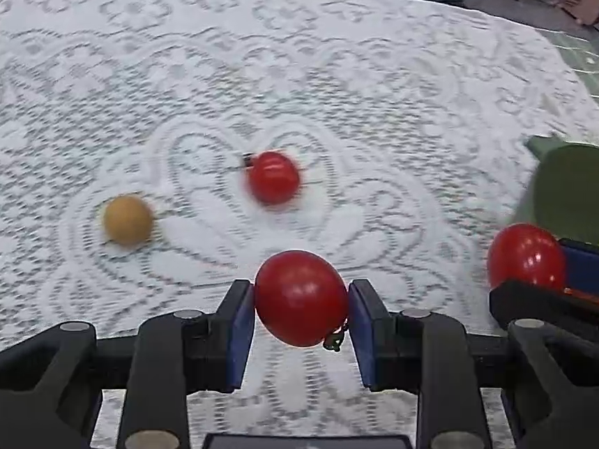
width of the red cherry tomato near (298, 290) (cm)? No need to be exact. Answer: approx. 3 cm
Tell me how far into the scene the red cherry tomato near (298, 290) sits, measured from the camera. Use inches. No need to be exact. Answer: approx. 6 in
